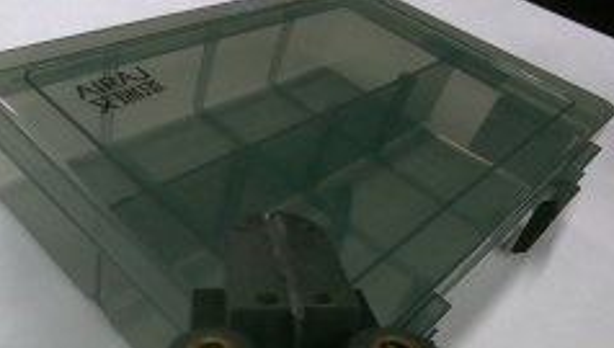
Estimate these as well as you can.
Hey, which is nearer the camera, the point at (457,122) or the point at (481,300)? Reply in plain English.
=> The nearer to the camera, of the point at (457,122) and the point at (481,300), is the point at (481,300).
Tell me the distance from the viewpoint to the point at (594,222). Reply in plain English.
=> From the lens, the point at (594,222) is about 27.0 cm away.
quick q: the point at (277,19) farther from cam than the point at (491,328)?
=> Yep
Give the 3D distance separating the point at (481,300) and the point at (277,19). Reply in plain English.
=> From the point at (481,300) to the point at (277,19) it is 14.4 cm.
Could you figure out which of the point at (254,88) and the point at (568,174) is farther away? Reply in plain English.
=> Comparing the point at (254,88) with the point at (568,174), the object at greater depth is the point at (254,88).
